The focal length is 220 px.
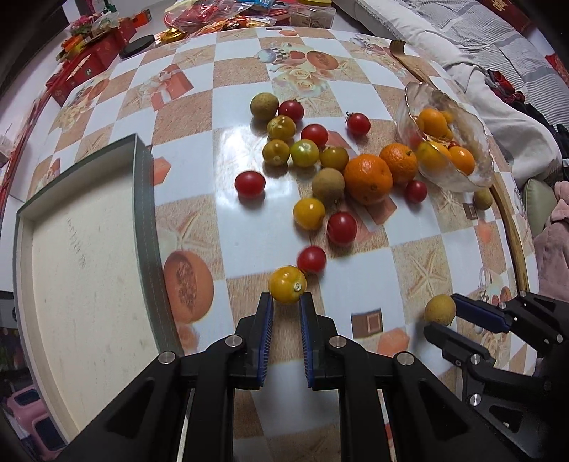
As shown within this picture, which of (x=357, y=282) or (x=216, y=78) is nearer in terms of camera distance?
(x=357, y=282)

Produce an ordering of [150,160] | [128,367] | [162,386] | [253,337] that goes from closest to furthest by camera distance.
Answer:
[162,386] < [253,337] < [128,367] < [150,160]

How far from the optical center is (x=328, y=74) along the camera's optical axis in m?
0.206

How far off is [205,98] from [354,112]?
6.28 inches

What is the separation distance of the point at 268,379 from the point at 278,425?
45mm

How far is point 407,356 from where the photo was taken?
65 millimetres

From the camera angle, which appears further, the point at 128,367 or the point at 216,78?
the point at 216,78

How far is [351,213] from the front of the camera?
0.169m

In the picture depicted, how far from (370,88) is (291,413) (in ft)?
1.134

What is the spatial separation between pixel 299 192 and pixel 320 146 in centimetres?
4.4

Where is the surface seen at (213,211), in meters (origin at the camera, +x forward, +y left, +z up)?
(0.160, 0.056, 0.024)

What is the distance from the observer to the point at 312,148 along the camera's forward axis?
0.156m

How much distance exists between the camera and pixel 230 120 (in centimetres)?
18.0

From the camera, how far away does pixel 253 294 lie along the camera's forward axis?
0.149 metres

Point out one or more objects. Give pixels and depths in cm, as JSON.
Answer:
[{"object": "yellow tomato", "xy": [287, 285], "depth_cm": 11.9}]

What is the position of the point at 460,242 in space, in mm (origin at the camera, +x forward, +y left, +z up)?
(173, -177, 0)

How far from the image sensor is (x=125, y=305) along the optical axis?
13.4cm

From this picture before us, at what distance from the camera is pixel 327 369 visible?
69 mm
